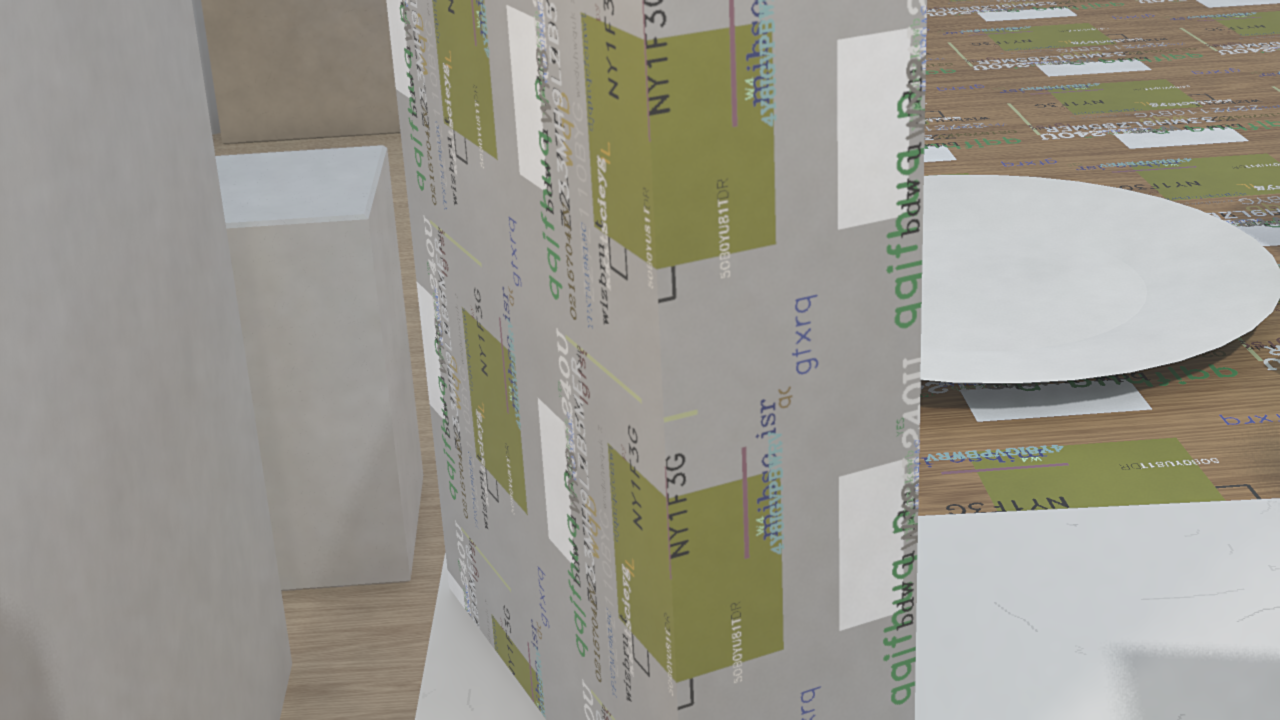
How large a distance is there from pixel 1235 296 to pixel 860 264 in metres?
0.419

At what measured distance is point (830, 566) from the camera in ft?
1.333

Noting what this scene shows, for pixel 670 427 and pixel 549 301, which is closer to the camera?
pixel 670 427

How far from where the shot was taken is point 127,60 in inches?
46.79

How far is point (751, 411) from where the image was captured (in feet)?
1.250

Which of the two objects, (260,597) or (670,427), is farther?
(260,597)

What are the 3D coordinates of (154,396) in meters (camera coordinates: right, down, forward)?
(-0.335, 0.025, 1.200)

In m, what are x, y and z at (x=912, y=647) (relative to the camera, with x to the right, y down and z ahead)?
(0.067, 0.071, 0.427)

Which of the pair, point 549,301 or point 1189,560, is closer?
point 549,301

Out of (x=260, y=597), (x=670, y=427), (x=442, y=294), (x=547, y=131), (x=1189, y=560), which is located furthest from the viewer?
(x=260, y=597)

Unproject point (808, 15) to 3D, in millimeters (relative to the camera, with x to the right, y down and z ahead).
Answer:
(34, -70, 353)

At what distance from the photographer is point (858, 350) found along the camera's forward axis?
38.8 centimetres

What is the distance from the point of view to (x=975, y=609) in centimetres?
54.6

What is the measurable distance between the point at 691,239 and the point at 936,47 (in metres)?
0.914

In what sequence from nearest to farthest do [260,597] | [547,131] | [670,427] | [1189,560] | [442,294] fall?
[670,427], [547,131], [442,294], [1189,560], [260,597]

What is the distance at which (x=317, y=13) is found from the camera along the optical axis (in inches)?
128.51

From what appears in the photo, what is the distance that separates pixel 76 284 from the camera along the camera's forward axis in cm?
103.0

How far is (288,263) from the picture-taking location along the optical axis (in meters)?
1.647

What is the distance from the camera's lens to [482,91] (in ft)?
1.428

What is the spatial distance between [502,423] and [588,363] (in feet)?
0.258

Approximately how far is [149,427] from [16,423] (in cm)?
27.7

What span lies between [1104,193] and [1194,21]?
0.455 m

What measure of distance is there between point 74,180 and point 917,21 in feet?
2.575
